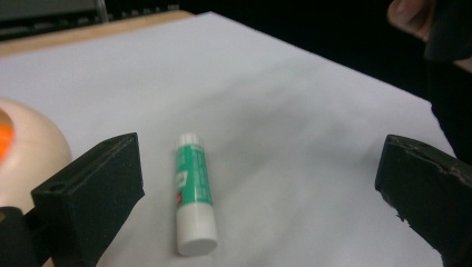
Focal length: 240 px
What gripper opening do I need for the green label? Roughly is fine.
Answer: 2 centimeters
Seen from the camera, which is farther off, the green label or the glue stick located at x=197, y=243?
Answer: The green label
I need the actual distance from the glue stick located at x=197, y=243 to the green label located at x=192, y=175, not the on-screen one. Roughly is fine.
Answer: 5 centimeters
